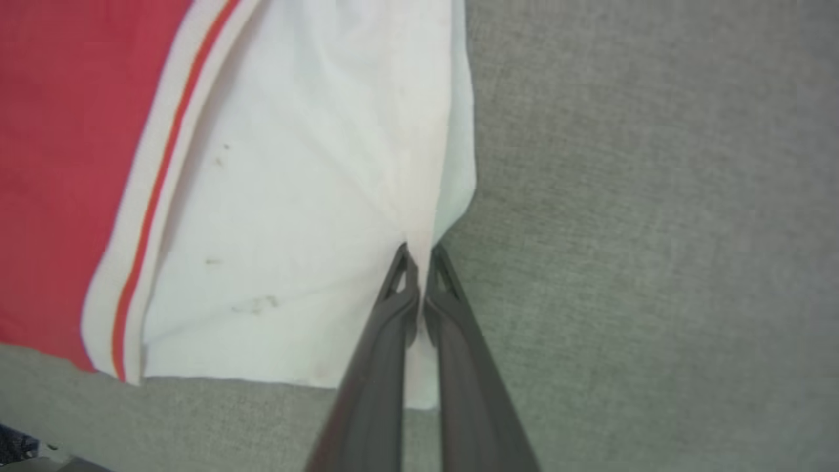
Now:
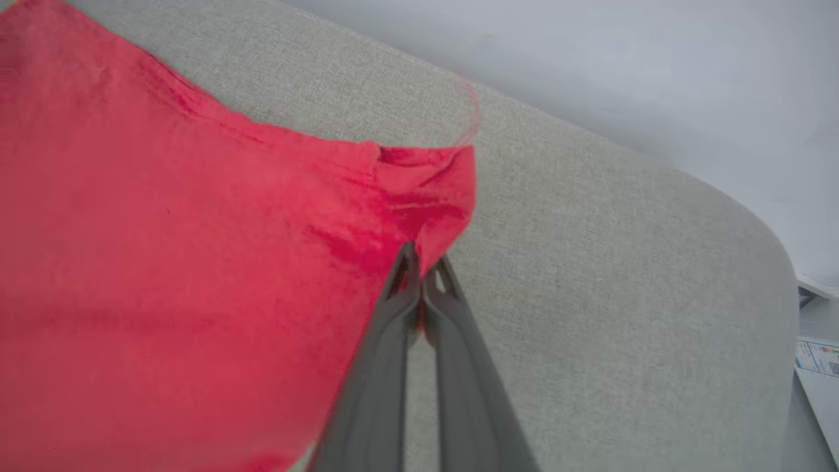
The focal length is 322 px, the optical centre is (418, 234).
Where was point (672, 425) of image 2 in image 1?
out of view
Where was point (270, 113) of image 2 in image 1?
out of view
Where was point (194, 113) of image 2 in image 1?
out of view
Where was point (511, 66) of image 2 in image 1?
out of view
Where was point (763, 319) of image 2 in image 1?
out of view
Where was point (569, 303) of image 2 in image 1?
out of view
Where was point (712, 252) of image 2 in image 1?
out of view
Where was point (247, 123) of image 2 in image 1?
out of view
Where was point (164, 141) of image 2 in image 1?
out of view
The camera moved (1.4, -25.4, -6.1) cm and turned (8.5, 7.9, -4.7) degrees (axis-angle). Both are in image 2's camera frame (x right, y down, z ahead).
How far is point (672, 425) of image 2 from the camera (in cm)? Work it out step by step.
Same point in image 1: out of view, so can't triangulate
Estimated depth ≈ 20.8 cm
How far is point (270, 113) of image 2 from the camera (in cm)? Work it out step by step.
Same point in image 1: out of view, so can't triangulate
Estimated depth ≈ 21.3 cm
